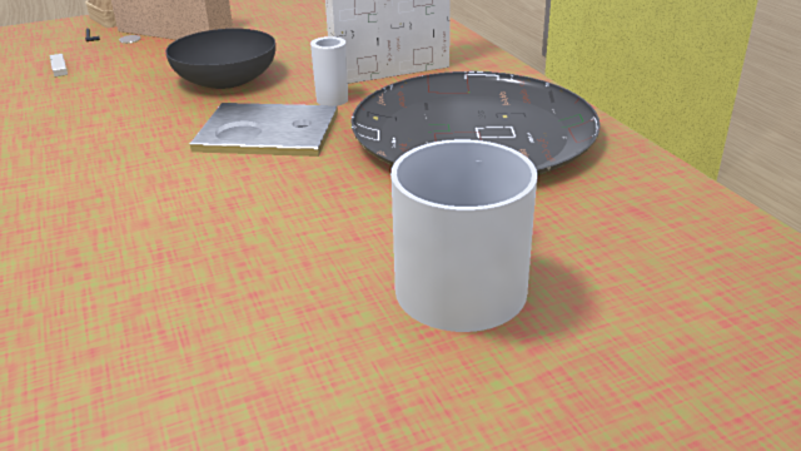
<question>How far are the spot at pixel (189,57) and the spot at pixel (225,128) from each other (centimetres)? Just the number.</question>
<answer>17.0</answer>
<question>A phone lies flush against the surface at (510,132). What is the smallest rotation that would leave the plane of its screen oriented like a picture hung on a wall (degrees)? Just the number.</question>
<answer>90</answer>
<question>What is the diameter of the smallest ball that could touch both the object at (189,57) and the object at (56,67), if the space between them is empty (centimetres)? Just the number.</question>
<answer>12.6</answer>
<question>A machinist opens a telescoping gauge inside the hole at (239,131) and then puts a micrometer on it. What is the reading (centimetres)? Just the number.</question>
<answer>4.2</answer>
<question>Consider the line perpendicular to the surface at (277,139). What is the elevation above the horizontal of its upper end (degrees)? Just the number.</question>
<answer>89</answer>
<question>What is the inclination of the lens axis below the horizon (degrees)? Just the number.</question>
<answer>33</answer>
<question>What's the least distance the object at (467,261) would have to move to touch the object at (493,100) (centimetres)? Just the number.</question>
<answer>5.0</answer>
